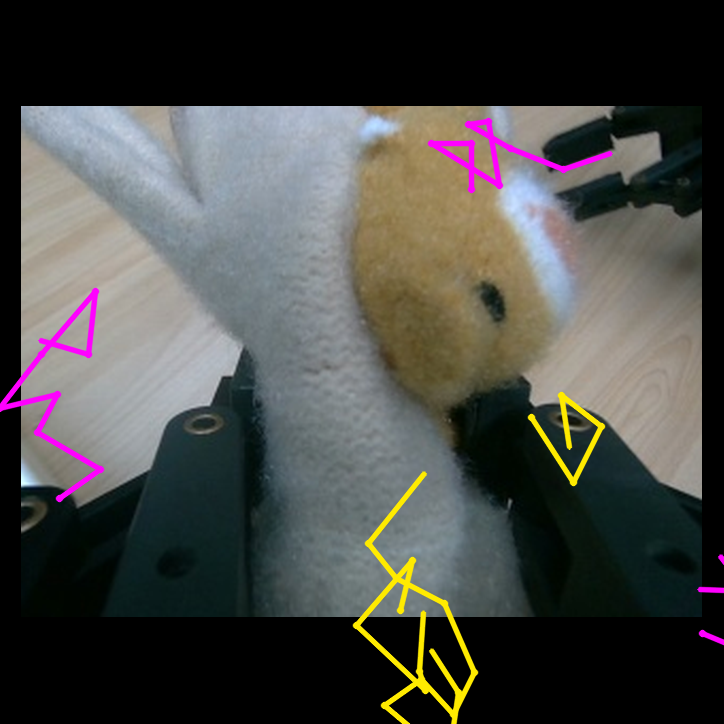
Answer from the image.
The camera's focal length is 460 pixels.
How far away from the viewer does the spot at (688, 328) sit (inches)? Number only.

13

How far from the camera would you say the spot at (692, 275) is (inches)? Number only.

14

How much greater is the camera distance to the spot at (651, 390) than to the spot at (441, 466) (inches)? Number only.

9

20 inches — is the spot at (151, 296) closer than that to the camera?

yep

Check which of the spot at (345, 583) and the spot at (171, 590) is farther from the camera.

spot at (345, 583)

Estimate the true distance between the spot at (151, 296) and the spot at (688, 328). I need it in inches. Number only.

14

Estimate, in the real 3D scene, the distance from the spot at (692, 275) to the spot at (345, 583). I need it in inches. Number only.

16

